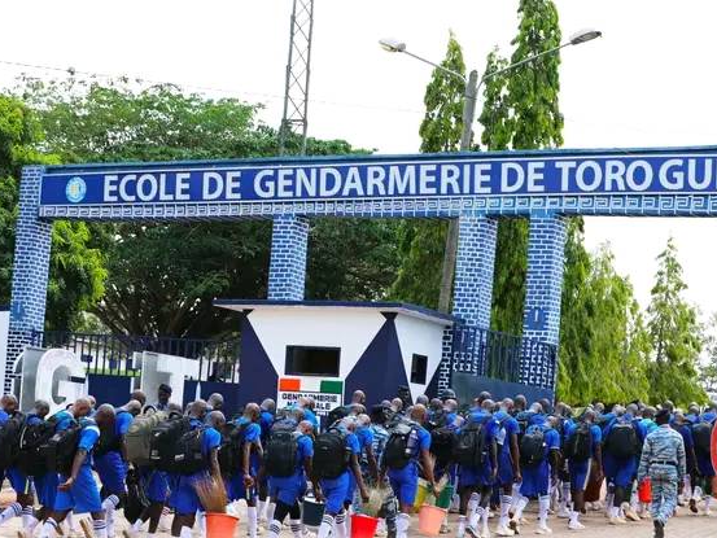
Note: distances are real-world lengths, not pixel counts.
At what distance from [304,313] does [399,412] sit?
527 centimetres

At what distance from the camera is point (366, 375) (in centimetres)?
2338

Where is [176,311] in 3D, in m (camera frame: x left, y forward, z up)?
(5.71, 46.06, -1.35)

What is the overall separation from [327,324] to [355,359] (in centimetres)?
84

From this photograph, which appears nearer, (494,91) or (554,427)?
(554,427)

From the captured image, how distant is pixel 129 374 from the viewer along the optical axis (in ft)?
86.2

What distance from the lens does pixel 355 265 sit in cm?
4379

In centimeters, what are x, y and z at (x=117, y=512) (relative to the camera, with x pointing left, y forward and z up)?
(336, 2032, -339)

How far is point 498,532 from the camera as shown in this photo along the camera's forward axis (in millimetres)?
19860

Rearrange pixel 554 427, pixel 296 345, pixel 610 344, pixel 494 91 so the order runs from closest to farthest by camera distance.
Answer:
pixel 554 427, pixel 296 345, pixel 494 91, pixel 610 344

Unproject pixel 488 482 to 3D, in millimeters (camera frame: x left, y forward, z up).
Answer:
(-1685, 19029, -2780)

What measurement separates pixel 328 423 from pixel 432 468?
2.05m

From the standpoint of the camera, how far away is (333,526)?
16.4 meters

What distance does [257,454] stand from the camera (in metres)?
18.0

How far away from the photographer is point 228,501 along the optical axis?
19308mm

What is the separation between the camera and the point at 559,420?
69.4 feet

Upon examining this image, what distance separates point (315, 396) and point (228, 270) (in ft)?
66.7

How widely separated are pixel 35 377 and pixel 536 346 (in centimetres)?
809

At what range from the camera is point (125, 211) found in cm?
2766

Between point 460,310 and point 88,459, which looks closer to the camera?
point 88,459

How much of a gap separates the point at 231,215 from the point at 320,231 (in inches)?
636

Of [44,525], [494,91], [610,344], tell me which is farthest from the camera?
[610,344]

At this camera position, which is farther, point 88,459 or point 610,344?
point 610,344
